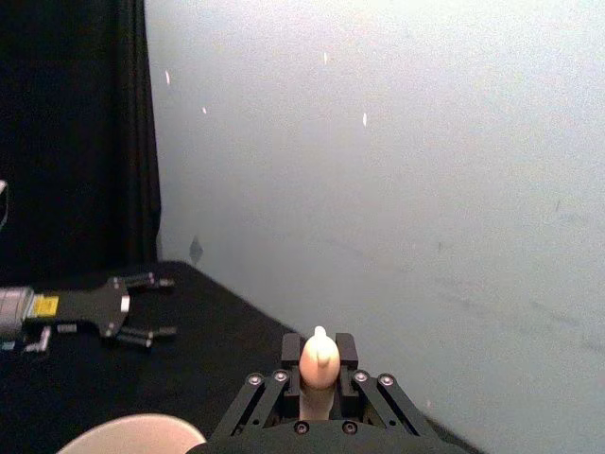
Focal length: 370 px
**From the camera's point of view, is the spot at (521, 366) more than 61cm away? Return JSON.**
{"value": false}

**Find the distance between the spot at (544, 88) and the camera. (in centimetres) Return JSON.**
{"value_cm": 33}

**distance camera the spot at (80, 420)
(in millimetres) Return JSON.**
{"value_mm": 428}

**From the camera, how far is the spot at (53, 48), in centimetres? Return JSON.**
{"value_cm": 84}

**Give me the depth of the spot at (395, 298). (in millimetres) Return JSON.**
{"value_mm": 488}

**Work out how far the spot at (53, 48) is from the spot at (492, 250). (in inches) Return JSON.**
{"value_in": 39}

